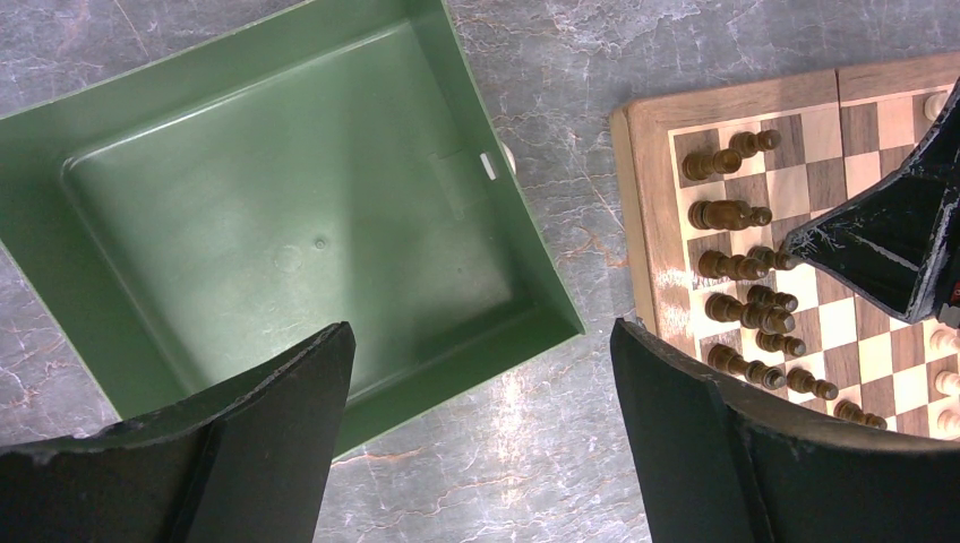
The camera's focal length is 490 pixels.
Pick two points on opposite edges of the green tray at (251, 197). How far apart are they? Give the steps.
Physical size ≈ 19.5 cm
Opposite edges: (66, 331), (498, 144)
Apparent size = √((498 - 66)² + (331 - 144)²) = 471 px
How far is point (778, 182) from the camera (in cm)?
29.7
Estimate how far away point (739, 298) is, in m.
0.300
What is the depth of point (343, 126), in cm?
26.1
